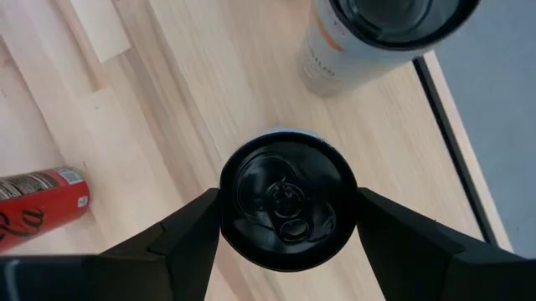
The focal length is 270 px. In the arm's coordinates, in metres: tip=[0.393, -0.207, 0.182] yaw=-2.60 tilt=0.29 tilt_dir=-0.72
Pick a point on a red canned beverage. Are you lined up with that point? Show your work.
Red canned beverage: pixel (45, 195)
Where the gripper would land: (292, 197)
Error right in the picture ≈ -0.227 m
Error up in the picture ≈ -0.035 m
Picture right, in the arm's axes = (cos(yaw), sin(yaw)) = (cos(-2.60), sin(-2.60)) = (-0.857, -0.516)
Picture up, in the arm's axes = (-sin(yaw), cos(yaw)) = (0.516, -0.857)
Move = error right × picture right + error up × picture up = -0.227 × (-0.857, -0.516) + (-0.035) × (0.516, -0.857) = (0.176, 0.147) m
Target = tip + move = (0.393, -0.207) + (0.176, 0.147) = (0.569, -0.060) m
Length of the move = √(0.176² + 0.147²) = 0.229 m
Lined up (within 0.02 m)? 0.229 ≥ 0.02, so no
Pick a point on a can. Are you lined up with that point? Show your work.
Can: pixel (362, 41)
Where the gripper would land: (292, 197)
Error right in the picture ≈ 0.024 m
Error up in the picture ≈ 0.057 m
Picture right, in the arm's axes = (cos(yaw), sin(yaw)) = (cos(-2.60), sin(-2.60)) = (-0.857, -0.516)
Picture up, in the arm's axes = (-sin(yaw), cos(yaw)) = (0.516, -0.857)
Move = error right × picture right + error up × picture up = 0.024 × (-0.857, -0.516) + 0.057 × (0.516, -0.857) = (0.009, -0.061) m
Target = tip + move = (0.393, -0.207) + (0.009, -0.061) = (0.402, -0.268) m
Length of the move = √(0.009² + (-0.061)²) = 0.062 m
Lined up (within 0.02 m)? 0.062 ≥ 0.02, so no
